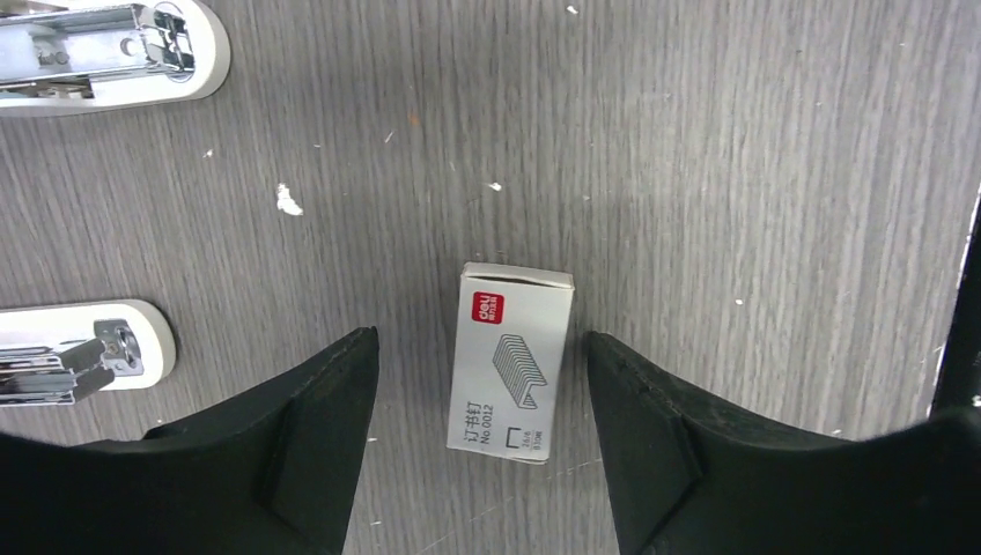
Input: the small grey-white box at (511, 361) how wide
Tell me briefly.
Output: Something like 1.2 in.
Input: How long does the small grey-white box at (511, 361) measure from end to end? Answer in a sentence.
Output: It measures roughly 2.2 in.
Input: Range to the small grey-white box at (511, 361)? Answer in a sentence.
Output: Its depth is about 5.5 in.
